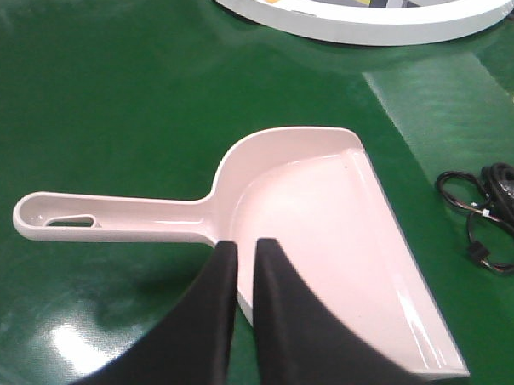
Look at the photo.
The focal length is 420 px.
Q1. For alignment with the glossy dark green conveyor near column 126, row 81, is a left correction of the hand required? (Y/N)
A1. Y

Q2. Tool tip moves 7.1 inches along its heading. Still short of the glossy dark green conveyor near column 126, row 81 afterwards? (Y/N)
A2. Y

